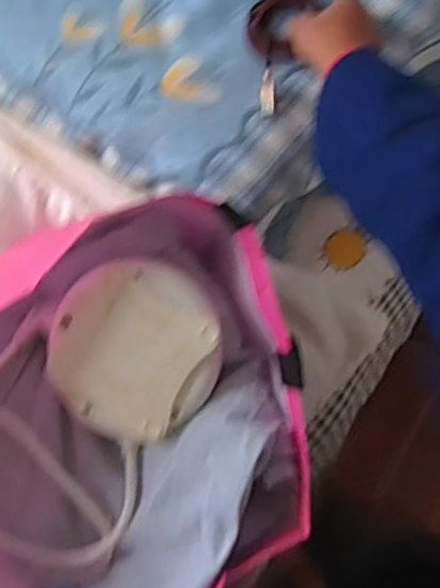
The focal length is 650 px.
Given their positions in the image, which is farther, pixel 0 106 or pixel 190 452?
pixel 0 106

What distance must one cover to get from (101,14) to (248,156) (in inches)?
7.98

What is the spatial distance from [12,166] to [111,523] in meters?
0.350

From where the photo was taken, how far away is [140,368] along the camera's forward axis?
0.442 meters

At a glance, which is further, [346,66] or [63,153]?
[63,153]

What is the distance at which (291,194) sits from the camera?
1.964ft

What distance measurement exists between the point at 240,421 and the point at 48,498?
14.7 centimetres

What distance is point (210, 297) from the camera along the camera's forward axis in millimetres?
480

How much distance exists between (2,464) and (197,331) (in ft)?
0.551

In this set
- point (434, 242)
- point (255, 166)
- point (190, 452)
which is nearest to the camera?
point (434, 242)

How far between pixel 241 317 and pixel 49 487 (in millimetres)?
180

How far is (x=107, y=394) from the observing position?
0.444 meters

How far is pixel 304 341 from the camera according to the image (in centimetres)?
62.3

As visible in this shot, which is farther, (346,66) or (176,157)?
(176,157)

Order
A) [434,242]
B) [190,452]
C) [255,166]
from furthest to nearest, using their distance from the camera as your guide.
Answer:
[255,166], [190,452], [434,242]

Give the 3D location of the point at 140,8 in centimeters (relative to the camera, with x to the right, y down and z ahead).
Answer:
(-7.6, -27.7, 59.4)

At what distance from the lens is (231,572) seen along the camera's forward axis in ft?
1.414

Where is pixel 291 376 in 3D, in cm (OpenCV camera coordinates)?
(4.5, 5.2, 45.5)

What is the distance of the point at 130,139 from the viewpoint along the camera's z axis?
0.575 metres

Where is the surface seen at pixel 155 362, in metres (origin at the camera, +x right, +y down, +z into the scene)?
(-0.044, 0.044, 0.442)

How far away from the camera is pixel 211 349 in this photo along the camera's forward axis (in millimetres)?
445

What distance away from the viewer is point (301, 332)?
24.37 inches

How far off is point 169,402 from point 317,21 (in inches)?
13.22
